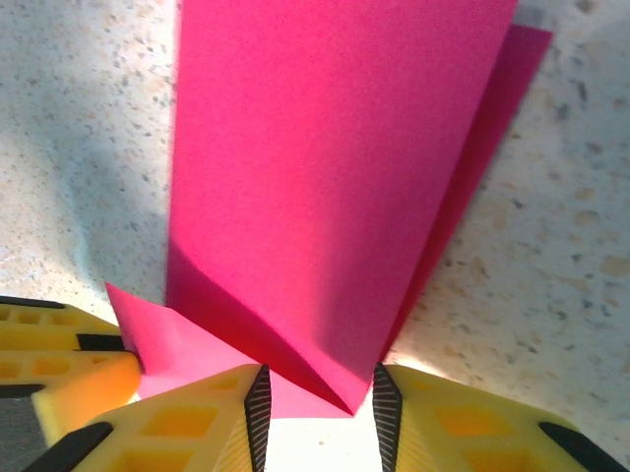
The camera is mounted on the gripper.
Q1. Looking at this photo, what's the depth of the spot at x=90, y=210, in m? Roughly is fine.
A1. Roughly 0.18 m.

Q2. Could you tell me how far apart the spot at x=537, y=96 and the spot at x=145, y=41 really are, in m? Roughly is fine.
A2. approx 0.12 m

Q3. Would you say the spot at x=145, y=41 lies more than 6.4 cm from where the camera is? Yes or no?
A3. Yes.

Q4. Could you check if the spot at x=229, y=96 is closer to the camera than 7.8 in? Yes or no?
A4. Yes.

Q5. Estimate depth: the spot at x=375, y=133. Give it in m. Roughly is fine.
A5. About 0.09 m from the camera.

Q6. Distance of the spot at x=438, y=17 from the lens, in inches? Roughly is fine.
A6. Around 3 in.

